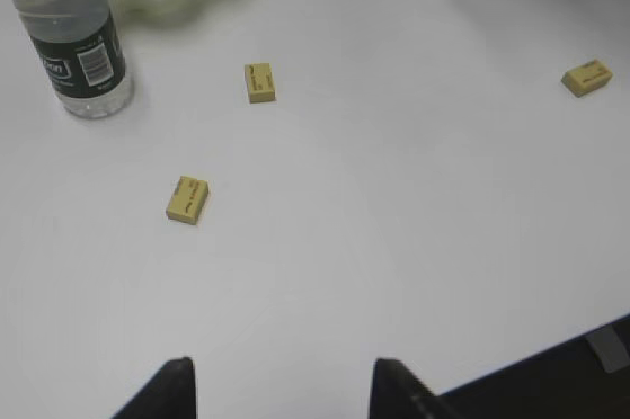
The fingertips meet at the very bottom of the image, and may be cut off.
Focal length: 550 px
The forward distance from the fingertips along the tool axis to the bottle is 308 millimetres.
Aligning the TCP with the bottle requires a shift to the left.
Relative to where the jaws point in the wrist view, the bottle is 62 millimetres up.
